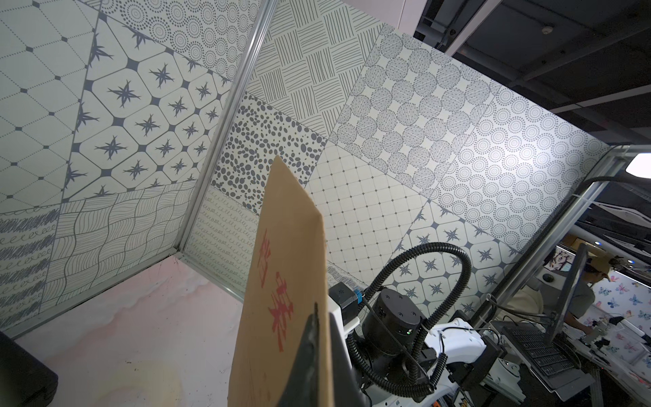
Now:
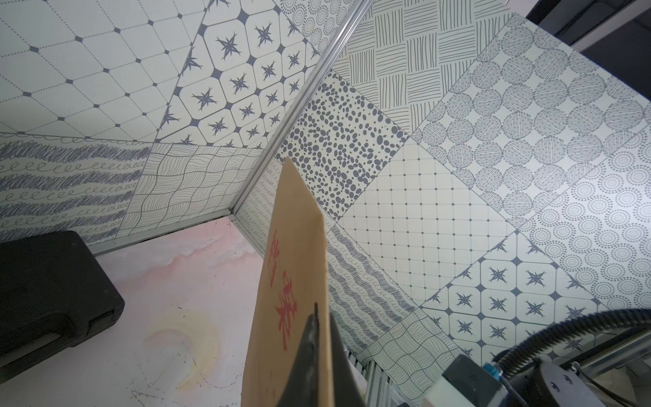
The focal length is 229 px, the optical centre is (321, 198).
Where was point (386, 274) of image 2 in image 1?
[337, 267]
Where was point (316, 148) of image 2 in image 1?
[249, 167]
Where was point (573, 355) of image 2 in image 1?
[492, 289]
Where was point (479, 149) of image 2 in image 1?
[385, 139]
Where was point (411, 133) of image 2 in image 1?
[328, 137]
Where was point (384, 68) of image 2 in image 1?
[292, 84]
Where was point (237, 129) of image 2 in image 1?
[159, 168]
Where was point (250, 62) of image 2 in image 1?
[154, 103]
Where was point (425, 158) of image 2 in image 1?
[345, 156]
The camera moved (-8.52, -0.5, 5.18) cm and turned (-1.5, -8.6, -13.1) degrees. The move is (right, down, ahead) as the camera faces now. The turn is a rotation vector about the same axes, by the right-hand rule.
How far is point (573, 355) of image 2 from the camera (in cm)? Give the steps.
Same point in image 1: (492, 289)
Lens distortion: small, but non-square pixels can throw off triangulation
Depth ≈ 58.9 cm
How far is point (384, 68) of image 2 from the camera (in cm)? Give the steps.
Same point in image 1: (292, 84)
Lens distortion: small, but non-square pixels can throw off triangulation
Depth ≈ 65.8 cm
